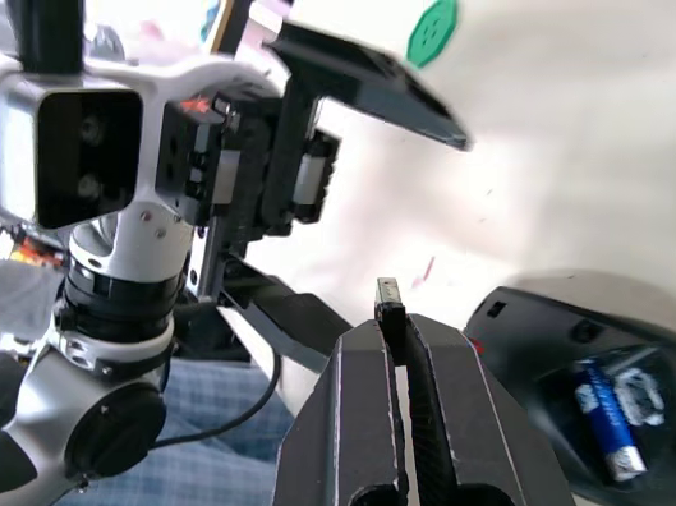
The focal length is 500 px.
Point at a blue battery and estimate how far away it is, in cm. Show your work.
Pixel: (594, 392)
Opposite edges: (581, 361), (630, 479)
Span in pixels = √((630 − 581)² + (479 − 361)²) = 128 px
Real span ≈ 3.7 cm
Depth = focal length × real span / span in pixels = 500 × 3.7 / 128 = 14.5 cm
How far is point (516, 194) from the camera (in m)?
0.23
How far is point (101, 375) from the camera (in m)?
0.28
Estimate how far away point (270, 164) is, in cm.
17.5
